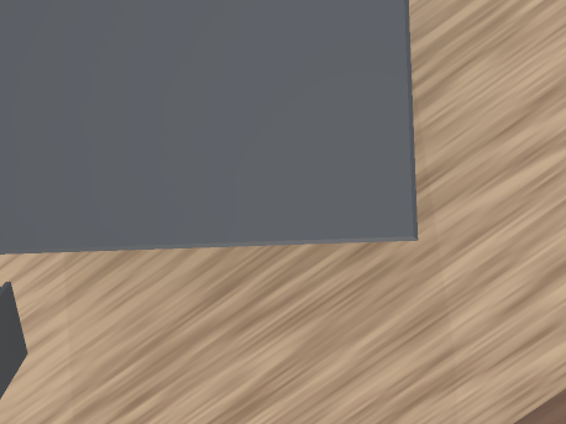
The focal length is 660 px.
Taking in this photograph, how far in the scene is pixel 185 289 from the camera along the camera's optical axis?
0.16 metres

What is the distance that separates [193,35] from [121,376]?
90 millimetres

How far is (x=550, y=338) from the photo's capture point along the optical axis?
0.15 metres

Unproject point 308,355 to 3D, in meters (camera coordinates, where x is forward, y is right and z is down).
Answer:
(0.158, 0.006, 0.034)

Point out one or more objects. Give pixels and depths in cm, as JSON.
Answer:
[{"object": "box", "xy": [173, 73], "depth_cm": 11.5}]

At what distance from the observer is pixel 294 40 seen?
112mm

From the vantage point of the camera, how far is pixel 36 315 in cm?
16.7

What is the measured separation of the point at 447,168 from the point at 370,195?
0.05 m

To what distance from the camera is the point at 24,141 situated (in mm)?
119

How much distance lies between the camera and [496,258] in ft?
0.50

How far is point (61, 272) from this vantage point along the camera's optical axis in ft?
0.55

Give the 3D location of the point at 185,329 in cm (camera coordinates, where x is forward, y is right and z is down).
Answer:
(16.2, -2.3, 2.8)

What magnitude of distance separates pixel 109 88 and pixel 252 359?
0.247ft

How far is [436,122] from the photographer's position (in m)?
0.15

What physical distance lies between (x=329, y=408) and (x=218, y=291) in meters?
0.04
